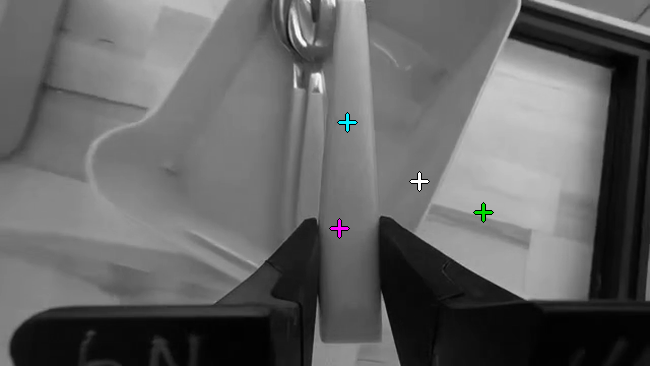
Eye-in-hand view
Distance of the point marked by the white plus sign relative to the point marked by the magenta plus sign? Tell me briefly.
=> About 0.093 m, straight-line.
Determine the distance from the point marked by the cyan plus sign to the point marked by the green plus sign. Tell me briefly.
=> approx 0.169 m
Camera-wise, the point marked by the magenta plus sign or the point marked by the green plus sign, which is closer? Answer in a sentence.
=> Pretty sure it's the point marked by the magenta plus sign.
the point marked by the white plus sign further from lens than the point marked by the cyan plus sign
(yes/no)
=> Yes.
